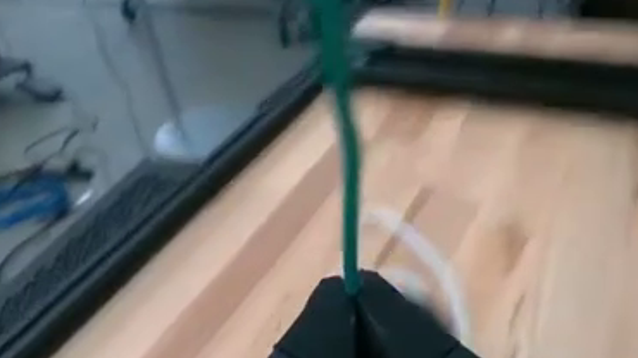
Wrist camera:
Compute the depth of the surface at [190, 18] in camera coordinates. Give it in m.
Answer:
Approximately 3.09m.
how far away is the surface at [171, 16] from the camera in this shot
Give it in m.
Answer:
Approximately 3.16m.
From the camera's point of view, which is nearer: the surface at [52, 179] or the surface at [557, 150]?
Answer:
The surface at [557, 150].
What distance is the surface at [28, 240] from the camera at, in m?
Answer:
Approximately 1.65m.
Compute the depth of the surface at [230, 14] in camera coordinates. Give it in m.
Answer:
Approximately 3.06m.
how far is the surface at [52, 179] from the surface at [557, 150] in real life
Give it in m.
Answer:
Approximately 1.84m.
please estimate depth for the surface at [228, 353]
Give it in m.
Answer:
Approximately 0.30m.
